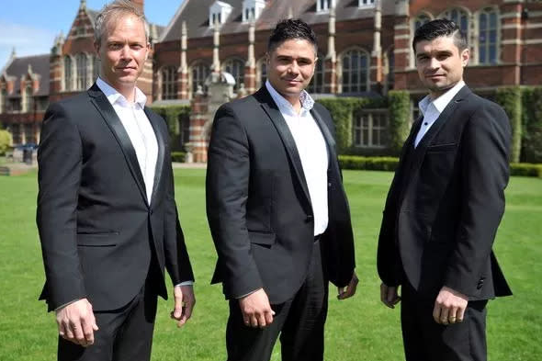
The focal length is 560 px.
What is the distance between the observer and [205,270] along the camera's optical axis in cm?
803

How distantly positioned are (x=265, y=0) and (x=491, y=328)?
128ft

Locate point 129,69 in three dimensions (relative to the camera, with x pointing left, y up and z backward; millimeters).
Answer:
(771, 604, -3021)

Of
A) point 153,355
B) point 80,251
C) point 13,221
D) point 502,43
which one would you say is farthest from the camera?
point 502,43

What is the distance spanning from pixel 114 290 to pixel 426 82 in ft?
7.08

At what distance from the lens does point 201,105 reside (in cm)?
3821

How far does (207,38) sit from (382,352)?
39.2 m

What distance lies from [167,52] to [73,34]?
9.25 meters

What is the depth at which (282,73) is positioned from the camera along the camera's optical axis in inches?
131

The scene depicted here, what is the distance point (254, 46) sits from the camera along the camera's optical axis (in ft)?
131

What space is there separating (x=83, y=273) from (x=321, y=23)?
119 feet

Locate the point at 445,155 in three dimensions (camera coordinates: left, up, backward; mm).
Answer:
(-971, 139, -3132)

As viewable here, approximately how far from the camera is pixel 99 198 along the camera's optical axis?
2.89m

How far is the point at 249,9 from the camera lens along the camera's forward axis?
40.8 metres

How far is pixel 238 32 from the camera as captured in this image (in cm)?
4045

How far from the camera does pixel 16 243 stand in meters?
9.71

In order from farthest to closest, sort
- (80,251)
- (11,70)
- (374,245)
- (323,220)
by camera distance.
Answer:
(11,70)
(374,245)
(323,220)
(80,251)

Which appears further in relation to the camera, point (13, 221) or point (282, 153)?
point (13, 221)

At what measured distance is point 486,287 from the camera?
10.2 feet

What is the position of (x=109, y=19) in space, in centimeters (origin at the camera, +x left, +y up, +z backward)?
(87, 86, -298)

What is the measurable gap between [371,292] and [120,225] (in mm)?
4848

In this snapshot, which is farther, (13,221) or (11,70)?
(11,70)

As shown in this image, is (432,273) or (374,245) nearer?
(432,273)
